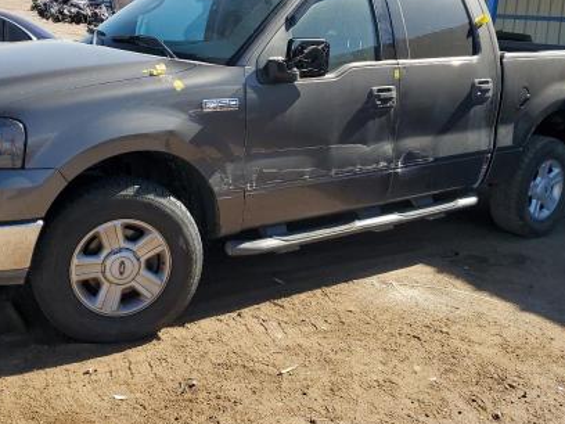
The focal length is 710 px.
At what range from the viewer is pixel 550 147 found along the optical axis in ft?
19.4

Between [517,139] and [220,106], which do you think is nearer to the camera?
[220,106]

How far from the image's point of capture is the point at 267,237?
415 centimetres

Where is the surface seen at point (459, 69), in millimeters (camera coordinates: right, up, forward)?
(1212, 980, 4961)

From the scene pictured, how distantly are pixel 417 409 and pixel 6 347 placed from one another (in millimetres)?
2045

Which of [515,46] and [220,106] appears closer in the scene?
[220,106]

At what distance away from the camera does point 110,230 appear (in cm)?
347

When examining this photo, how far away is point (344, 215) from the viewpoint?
4684 mm

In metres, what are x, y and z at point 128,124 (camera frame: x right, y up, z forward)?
(-0.75, 0.42, 3.38)

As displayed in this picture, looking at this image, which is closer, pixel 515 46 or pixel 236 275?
pixel 236 275

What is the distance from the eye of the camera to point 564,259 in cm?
569

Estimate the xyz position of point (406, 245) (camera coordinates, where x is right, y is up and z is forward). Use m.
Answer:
(0.97, -0.26, 5.69)

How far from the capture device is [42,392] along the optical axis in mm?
3223

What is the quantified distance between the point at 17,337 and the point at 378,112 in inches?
97.4

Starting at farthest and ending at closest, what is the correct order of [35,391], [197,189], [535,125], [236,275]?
[535,125]
[236,275]
[197,189]
[35,391]

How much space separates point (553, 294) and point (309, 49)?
97.1 inches

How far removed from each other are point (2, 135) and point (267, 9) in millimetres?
1734

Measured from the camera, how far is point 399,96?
454 centimetres

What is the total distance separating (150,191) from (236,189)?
20.2 inches

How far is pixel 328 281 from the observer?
4.80m

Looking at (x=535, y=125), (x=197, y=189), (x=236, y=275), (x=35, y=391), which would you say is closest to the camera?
(x=35, y=391)

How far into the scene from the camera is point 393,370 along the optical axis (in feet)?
12.3

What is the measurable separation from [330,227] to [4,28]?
639 centimetres
